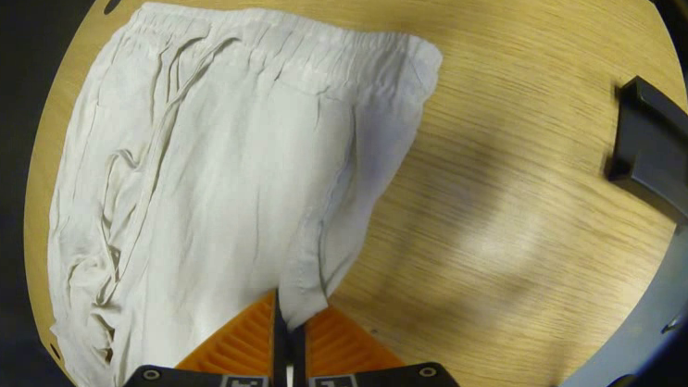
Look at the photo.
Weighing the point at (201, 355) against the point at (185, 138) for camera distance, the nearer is the point at (201, 355).
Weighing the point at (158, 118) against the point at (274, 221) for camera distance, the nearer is the point at (274, 221).
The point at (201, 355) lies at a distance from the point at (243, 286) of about 6.5 cm.
